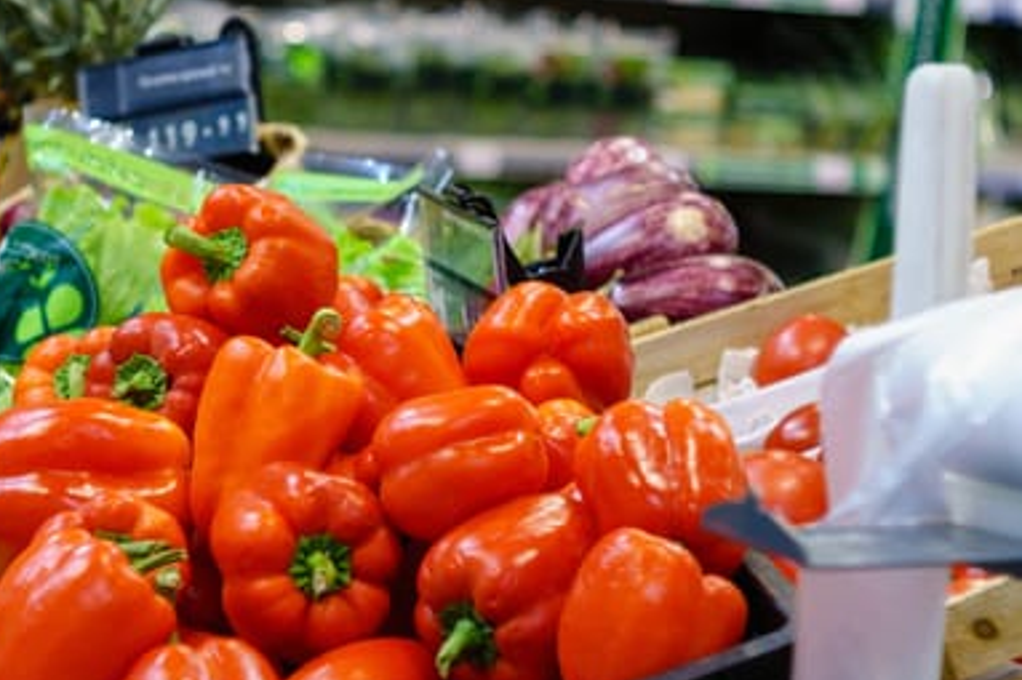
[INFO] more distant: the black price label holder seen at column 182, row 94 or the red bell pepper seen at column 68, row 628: the black price label holder
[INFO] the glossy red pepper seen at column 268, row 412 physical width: 7 cm
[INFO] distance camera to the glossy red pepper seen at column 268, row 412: 112 cm
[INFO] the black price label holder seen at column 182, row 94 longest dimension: 14 cm
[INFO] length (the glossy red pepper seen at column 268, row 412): 10 cm
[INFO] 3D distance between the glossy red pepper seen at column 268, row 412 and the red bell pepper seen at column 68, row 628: 16 cm
